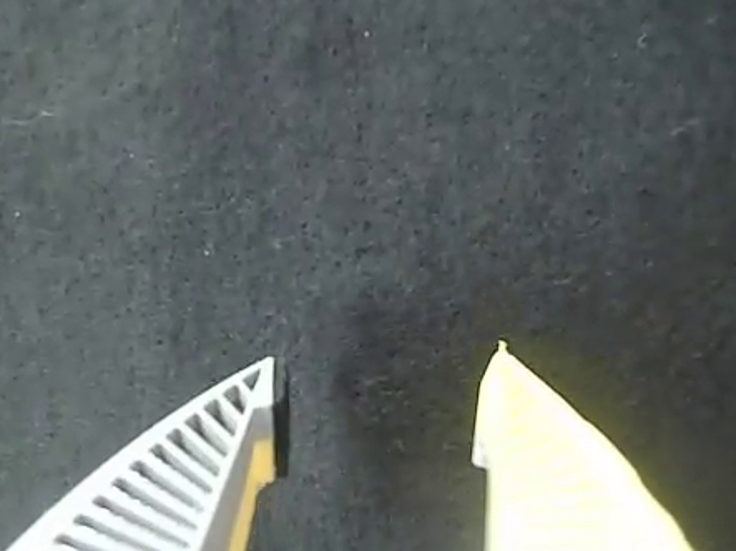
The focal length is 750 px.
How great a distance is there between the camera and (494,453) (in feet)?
0.323

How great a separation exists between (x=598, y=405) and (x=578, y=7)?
6.7 centimetres

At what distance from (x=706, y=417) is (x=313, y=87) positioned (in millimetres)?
87

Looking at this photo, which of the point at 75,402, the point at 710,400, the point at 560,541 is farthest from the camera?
the point at 75,402

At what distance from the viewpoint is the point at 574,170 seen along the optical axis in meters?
0.130

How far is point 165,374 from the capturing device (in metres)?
0.144

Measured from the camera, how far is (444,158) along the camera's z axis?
13.3 centimetres

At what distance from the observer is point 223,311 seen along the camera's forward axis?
141 mm

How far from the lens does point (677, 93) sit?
12.6 centimetres

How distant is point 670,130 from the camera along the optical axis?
12.7 cm

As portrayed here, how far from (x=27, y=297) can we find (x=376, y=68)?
3.26 inches

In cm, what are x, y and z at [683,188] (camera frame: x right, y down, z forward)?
(5.1, -1.4, 12.7)

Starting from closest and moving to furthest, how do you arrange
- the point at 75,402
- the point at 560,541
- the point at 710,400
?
the point at 560,541
the point at 710,400
the point at 75,402

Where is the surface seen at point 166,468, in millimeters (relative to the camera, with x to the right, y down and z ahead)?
(-26, 25, 99)

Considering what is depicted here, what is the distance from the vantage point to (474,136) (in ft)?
0.434

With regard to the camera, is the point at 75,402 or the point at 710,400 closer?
the point at 710,400

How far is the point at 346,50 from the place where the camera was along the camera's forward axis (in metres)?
0.136

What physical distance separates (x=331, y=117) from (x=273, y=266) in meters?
0.029

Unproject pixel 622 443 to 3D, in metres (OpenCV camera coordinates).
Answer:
(0.042, 0.028, 0.130)

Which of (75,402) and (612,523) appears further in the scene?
(75,402)

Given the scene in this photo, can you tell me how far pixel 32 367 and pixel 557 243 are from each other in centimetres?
10.5

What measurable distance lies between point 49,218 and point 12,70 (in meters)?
0.031

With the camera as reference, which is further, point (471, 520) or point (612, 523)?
point (471, 520)
